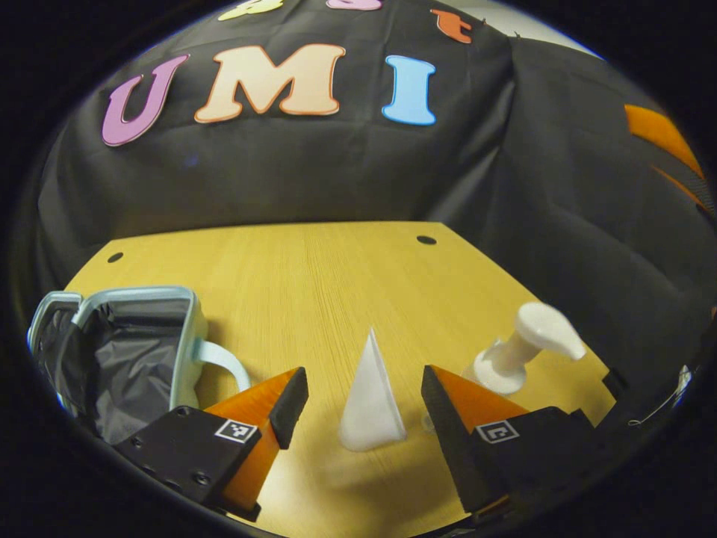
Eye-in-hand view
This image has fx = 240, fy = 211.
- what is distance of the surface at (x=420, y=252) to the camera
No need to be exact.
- Approximately 52 centimeters.
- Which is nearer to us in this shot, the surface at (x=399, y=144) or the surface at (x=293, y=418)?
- The surface at (x=293, y=418), I think.
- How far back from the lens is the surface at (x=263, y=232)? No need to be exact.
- Maybe 55 centimeters.
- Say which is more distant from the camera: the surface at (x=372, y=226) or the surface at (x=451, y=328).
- I'd go with the surface at (x=372, y=226).
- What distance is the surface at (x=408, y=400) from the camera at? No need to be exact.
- 22 centimeters or so.
